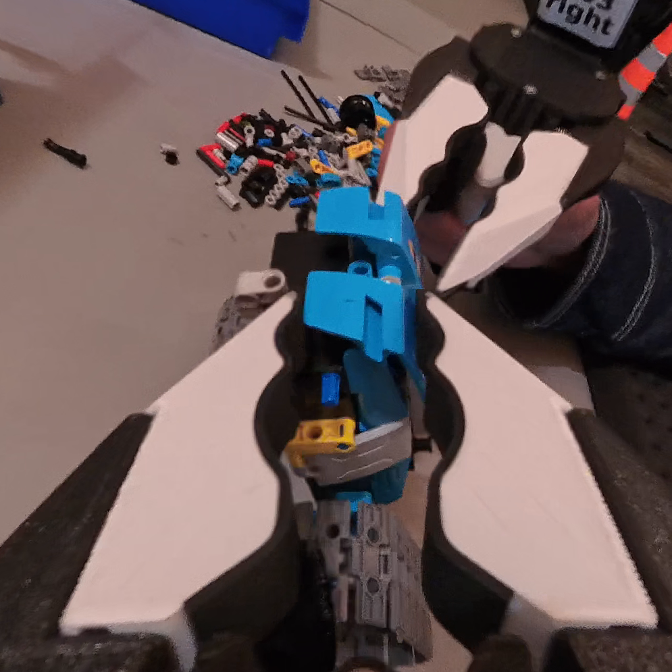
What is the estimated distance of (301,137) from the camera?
17.07 inches

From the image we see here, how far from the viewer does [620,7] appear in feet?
0.740

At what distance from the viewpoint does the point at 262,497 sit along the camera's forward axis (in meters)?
0.078

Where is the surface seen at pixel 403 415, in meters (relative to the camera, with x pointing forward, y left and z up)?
(0.150, -0.020, -0.023)

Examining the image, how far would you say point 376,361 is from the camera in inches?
5.63

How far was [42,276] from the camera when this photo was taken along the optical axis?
0.285 meters

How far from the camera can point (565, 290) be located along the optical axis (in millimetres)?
378

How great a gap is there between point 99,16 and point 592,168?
392mm

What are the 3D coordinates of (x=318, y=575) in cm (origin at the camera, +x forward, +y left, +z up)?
(15.7, 0.4, -7.0)

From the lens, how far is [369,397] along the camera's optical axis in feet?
0.476

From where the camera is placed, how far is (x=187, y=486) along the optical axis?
8.0 cm

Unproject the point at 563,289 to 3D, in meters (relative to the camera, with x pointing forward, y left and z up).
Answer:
(0.382, -0.166, 0.032)

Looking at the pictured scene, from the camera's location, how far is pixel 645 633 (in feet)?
0.192
